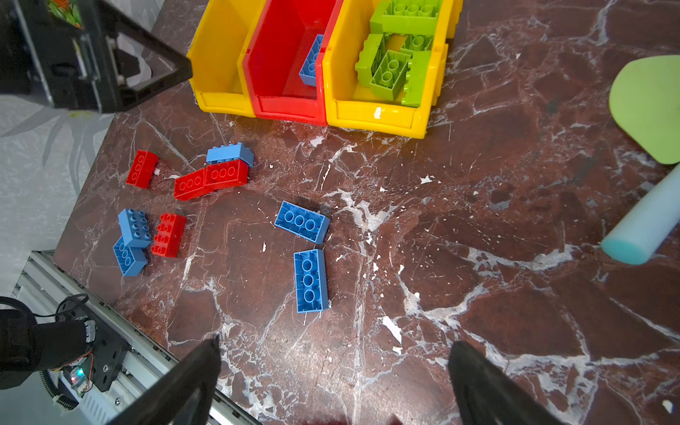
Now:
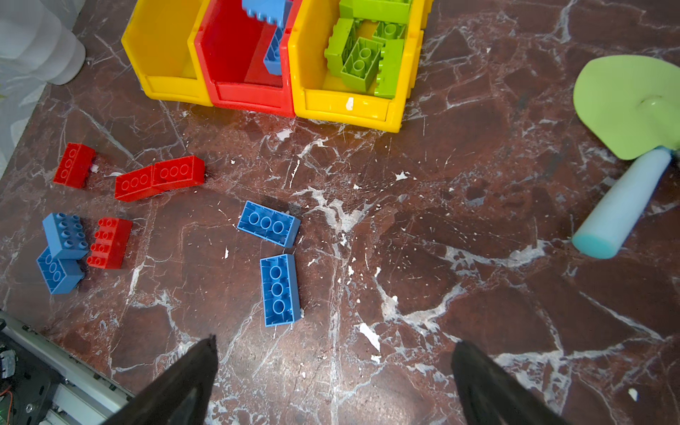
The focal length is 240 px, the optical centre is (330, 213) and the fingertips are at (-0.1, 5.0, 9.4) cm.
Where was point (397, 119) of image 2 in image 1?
[422, 126]
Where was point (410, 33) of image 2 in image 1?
[435, 46]
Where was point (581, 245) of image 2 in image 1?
[611, 250]
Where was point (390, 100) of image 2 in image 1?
[416, 109]
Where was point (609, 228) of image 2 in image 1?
[641, 234]
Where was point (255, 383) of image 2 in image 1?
[286, 363]
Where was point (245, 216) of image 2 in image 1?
[281, 215]
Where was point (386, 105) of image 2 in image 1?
[412, 113]
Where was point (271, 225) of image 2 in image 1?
[304, 223]
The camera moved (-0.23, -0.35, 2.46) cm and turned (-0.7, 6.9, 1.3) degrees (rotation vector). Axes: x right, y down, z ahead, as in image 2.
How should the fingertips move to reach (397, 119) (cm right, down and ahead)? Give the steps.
In image 1: (422, 126)
Lens distortion: small
Without the rotation = (422, 126) rotated by (0.7, -6.9, -1.3) degrees = (389, 124)
Shift in x = 389 - 397 = -8 px, too small to triangulate
Depth ≈ 23.7 cm
Right of the camera ≈ 6.6 cm
Down from the camera ≈ -8.8 cm
Offset = (right, down, depth) - fingertips = (6.6, -8.8, 23.7) - (-0.1, 5.0, 9.4) = (6.7, -13.8, 14.3) cm
Between the fingers? no
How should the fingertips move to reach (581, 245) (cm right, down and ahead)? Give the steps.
In image 1: (611, 250)
Lens distortion: small
Without the rotation = (611, 250) rotated by (0.7, -6.9, -1.3) degrees = (551, 238)
Shift in x = 551 - 581 = -30 px
Pixels from centre = 551 - 330 = 221 px
Depth = (focal length * move right - pixels from centre * move ahead) / shift = (240 * (-0.23) - 221 * 2.46) / (-30) = (-55.2 - 543.66) / (-30) = -598.86 / (-30) = 20.0 cm
Right of the camera ≈ 20.9 cm
Down from the camera ≈ 2.4 cm
Offset = (right, down, depth) - fingertips = (20.9, 2.4, 20.0) - (-0.1, 5.0, 9.4) = (21.0, -2.6, 10.6) cm
Between the fingers? no
